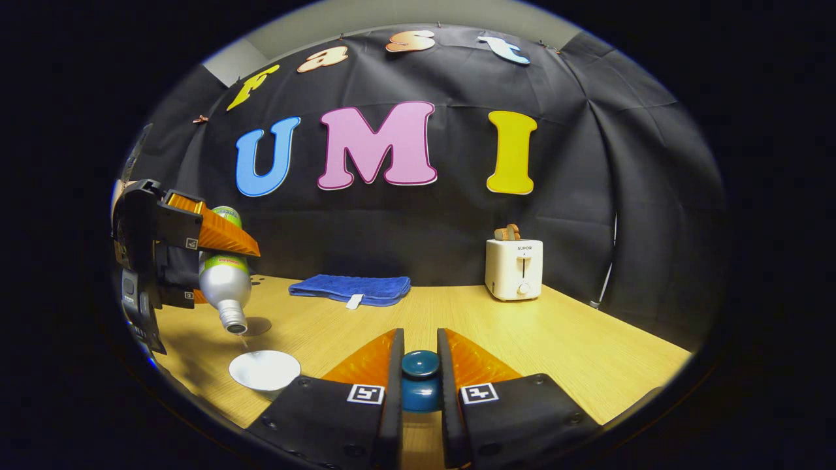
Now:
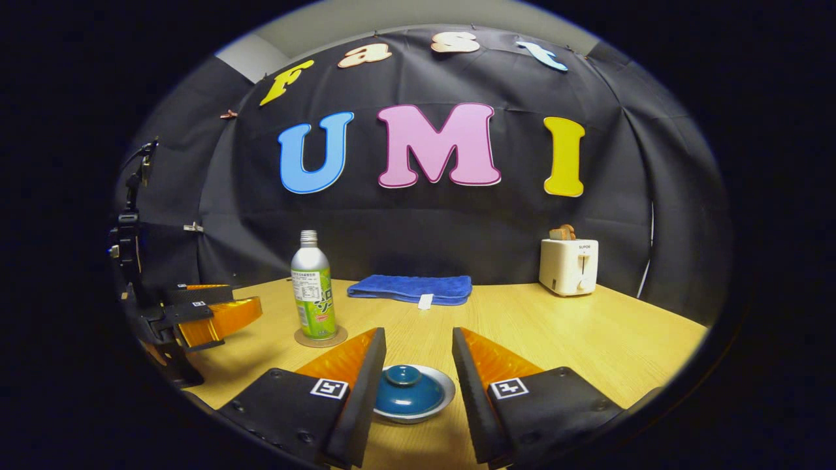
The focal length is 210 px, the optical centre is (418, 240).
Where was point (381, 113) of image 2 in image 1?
[324, 117]
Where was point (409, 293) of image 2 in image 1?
[343, 293]
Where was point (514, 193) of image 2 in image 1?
[454, 192]
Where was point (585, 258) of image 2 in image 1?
[526, 260]
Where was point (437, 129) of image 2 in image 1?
[375, 130]
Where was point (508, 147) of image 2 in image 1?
[448, 145]
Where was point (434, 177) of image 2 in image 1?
[368, 178]
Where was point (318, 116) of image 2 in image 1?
[271, 121]
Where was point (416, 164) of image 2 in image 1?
[352, 165]
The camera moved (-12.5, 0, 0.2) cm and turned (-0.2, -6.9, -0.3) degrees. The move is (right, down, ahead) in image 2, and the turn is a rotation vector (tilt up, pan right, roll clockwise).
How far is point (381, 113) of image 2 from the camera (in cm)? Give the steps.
Match in image 1: (324, 117)
Lens distortion: too large to triangulate
Depth by eye ≈ 57.8 cm
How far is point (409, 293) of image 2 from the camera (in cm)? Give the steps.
Match in image 1: (343, 293)
Lens distortion: too large to triangulate
Depth by eye ≈ 58.5 cm
